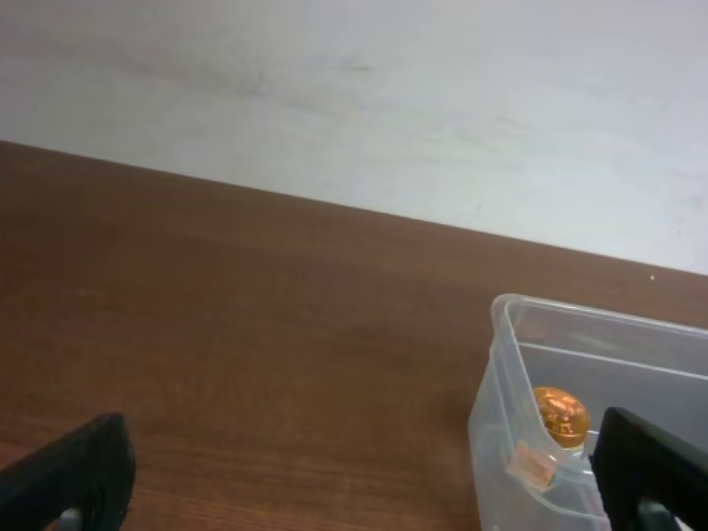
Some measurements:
The depth at the spot at pixel (427, 59) is 55cm.
The depth of the spot at pixel (624, 375) is 31cm.
The camera sees the spot at pixel (351, 258) at a depth of 52cm.
How much farther the spot at pixel (617, 92) is than the spot at pixel (62, 385) from the camera: 24cm.
Relative to the camera, the spot at pixel (486, 39) sits at a depth of 54cm.
